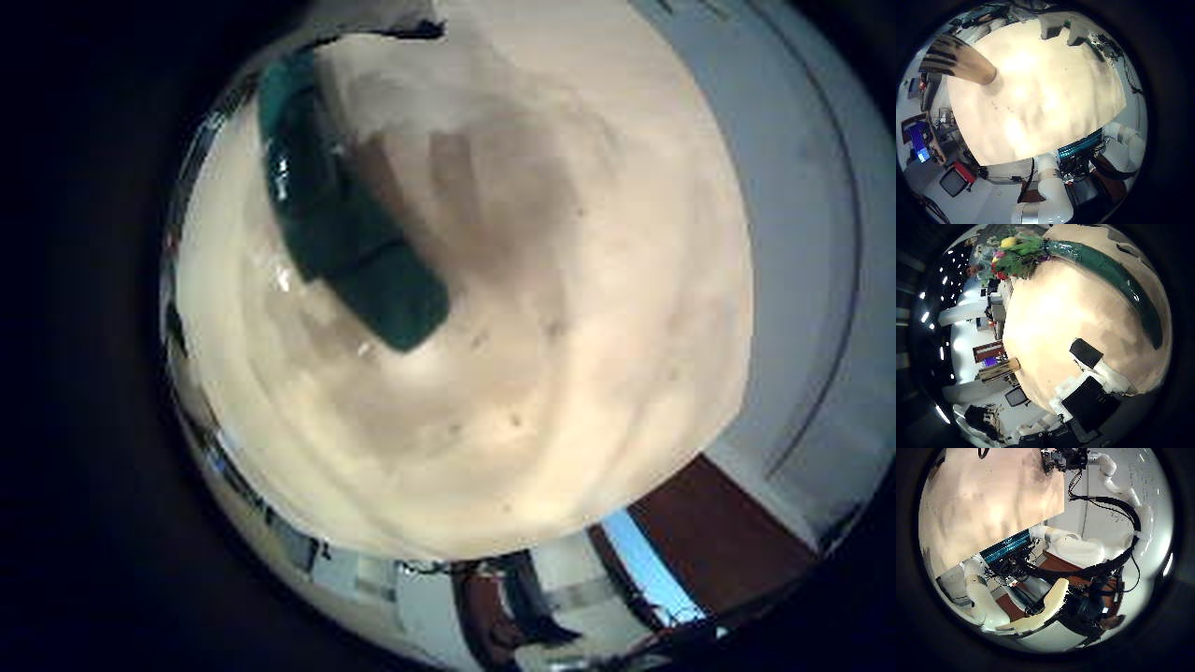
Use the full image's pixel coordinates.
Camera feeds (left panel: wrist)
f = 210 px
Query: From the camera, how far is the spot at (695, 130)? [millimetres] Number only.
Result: 105
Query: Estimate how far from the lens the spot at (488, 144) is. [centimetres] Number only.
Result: 8.2
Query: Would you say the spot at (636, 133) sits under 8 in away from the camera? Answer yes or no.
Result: yes
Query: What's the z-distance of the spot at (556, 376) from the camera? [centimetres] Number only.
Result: 11.3
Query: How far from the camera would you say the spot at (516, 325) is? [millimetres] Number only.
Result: 103
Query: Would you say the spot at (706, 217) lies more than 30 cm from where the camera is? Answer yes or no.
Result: no
